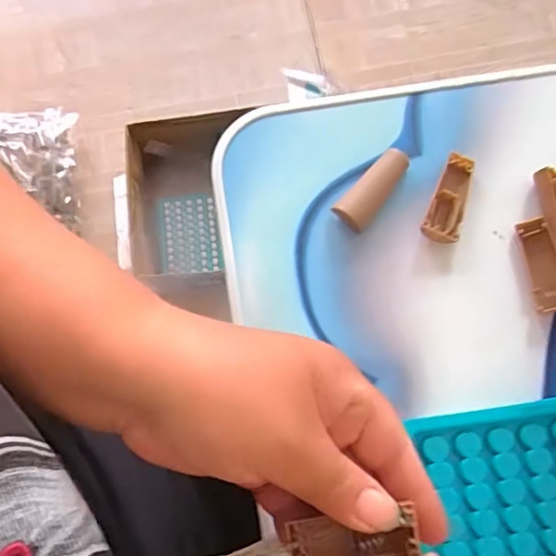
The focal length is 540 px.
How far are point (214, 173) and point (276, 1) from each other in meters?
0.797

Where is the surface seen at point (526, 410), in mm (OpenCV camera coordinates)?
(120, 64, 262)

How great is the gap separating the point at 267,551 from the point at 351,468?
6.3 centimetres

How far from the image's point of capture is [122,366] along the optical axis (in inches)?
7.31

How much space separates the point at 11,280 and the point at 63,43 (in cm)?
89.5

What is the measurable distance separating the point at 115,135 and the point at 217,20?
0.271m

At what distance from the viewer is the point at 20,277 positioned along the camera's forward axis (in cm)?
19.7

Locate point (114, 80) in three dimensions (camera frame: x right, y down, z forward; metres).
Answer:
(-0.276, -0.332, 0.916)

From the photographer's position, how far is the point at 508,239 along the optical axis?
29.8 centimetres

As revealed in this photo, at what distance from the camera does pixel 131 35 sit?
36.75 inches

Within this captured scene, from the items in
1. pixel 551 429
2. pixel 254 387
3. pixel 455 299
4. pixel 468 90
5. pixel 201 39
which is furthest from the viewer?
pixel 201 39

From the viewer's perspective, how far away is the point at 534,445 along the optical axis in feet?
0.845

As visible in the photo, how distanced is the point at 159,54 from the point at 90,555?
88.4cm

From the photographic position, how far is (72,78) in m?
0.926

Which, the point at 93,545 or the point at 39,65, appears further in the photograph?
the point at 39,65

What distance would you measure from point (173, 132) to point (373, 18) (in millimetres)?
431

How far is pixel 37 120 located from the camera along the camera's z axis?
81.7cm

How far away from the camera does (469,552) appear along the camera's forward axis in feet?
0.808

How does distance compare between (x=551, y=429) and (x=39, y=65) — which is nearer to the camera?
(x=551, y=429)

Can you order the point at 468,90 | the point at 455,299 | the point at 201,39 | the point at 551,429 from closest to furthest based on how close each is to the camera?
the point at 551,429
the point at 455,299
the point at 468,90
the point at 201,39

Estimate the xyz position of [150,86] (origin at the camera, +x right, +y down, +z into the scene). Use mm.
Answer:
(-213, -320, 906)

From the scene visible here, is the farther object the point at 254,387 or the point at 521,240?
the point at 521,240

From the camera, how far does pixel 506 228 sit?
0.986 feet
